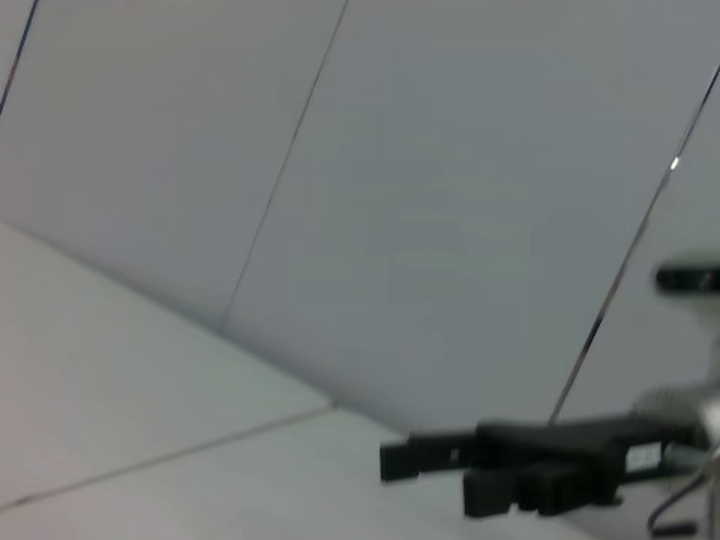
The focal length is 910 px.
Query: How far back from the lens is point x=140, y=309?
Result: 1016 mm.
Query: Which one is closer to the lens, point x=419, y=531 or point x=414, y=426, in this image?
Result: Point x=419, y=531.
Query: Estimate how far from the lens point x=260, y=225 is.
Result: 1031 mm.
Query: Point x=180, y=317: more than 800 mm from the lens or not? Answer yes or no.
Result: Yes.
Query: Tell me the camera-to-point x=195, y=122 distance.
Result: 1054 mm.
